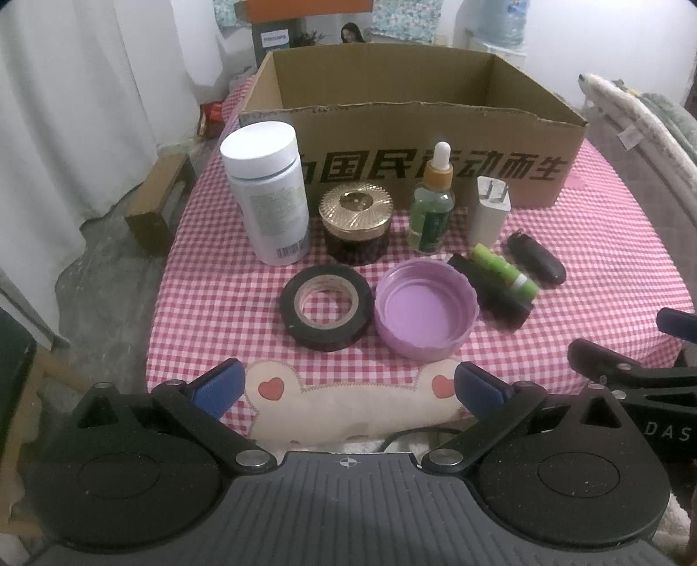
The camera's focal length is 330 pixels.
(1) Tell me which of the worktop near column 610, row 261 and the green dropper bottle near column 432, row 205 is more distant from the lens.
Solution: The more distant is the worktop.
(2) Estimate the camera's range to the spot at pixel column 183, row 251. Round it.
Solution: Looks like 11 in.
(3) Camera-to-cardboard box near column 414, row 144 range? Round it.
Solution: The cardboard box near column 414, row 144 sits about 9 in away.
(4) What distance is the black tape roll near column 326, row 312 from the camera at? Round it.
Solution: Maybe 9 in.
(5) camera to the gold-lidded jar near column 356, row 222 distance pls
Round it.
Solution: Looks like 9 in.
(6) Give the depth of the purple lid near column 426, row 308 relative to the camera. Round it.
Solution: That's 9 in.
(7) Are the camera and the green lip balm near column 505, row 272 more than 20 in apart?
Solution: No
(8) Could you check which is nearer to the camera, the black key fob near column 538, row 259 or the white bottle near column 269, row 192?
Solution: The white bottle is in front.
